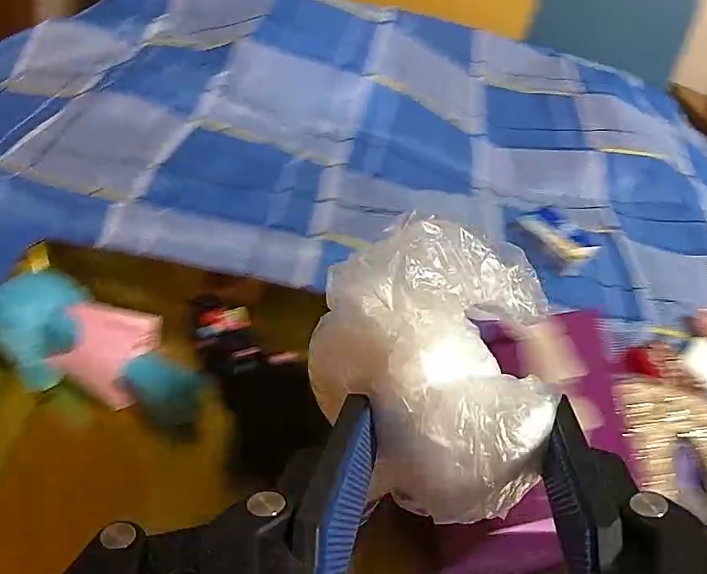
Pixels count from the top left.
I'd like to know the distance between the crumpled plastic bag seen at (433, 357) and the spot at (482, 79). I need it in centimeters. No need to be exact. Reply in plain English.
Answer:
Straight line: 73 cm.
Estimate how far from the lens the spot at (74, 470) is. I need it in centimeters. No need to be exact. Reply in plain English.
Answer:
Somewhere near 26 cm.
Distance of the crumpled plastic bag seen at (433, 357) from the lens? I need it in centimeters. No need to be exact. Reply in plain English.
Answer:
Roughly 12 cm.
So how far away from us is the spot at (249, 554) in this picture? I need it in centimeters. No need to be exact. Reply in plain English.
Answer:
The depth is 7 cm.
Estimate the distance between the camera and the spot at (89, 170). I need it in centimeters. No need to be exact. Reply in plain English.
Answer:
Depth: 43 cm.
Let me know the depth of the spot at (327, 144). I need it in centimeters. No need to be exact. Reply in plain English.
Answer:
The spot at (327, 144) sits about 56 cm away.
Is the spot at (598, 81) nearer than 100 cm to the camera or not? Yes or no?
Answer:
yes
